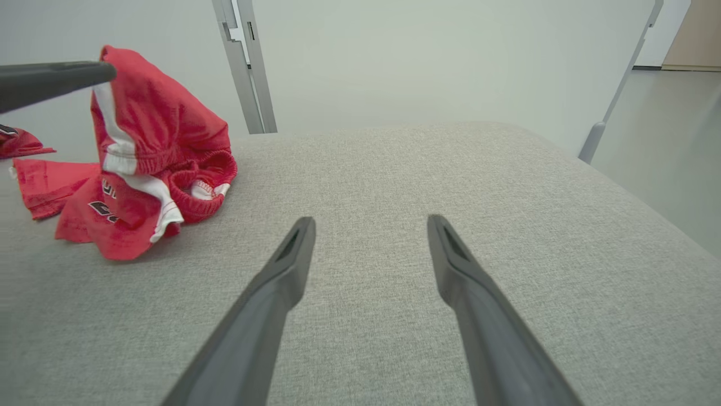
> I need the actual distance from the surface at (264,279) to the surface at (372,234), not the on-screen one.
A: 257 mm
B: 115 mm
C: 385 mm
D: 172 mm
D
> How far away does the surface at (372,234) sit from the point where this was shot?
A: 159 mm
B: 247 mm
B
> The surface at (293,107) farther than the surface at (132,88) by?
A: 763 mm
B: 534 mm
B
